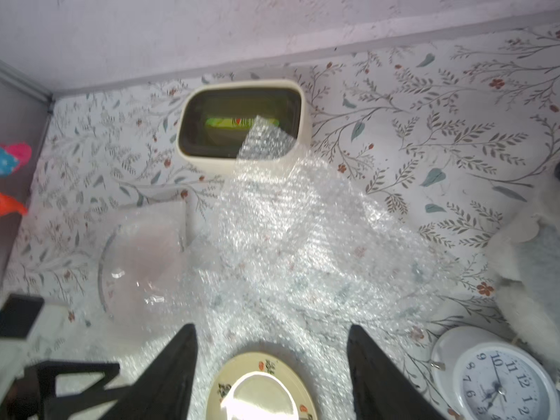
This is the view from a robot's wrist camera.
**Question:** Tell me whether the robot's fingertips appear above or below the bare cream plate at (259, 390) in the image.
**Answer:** above

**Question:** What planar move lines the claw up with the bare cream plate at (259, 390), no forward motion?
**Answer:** 1.9 centimeters left and 26.6 centimeters down

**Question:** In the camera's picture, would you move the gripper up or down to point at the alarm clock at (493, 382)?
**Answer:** down

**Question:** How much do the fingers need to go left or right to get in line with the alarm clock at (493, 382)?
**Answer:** 21.1 centimeters right

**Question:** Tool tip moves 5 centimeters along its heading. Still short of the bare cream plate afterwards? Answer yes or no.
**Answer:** yes

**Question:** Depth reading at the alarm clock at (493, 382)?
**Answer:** 22.5 centimeters

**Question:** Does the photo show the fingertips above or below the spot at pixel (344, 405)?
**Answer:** above

